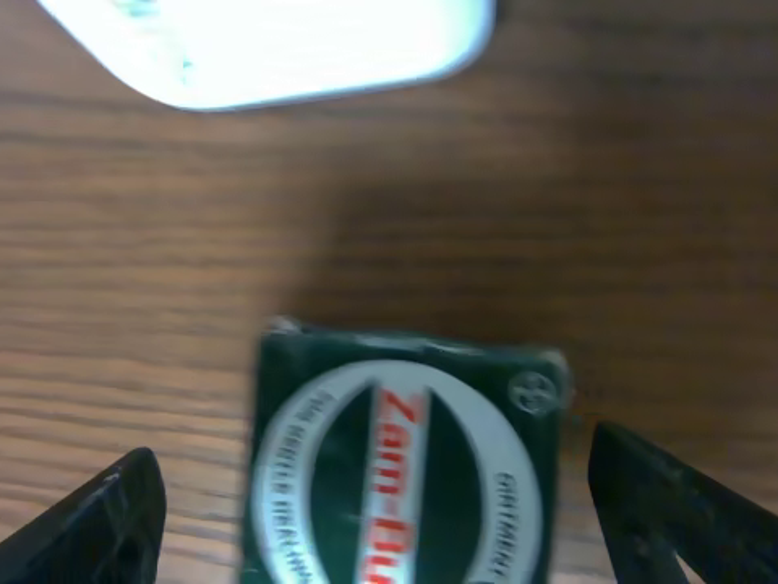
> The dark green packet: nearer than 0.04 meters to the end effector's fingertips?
Yes.
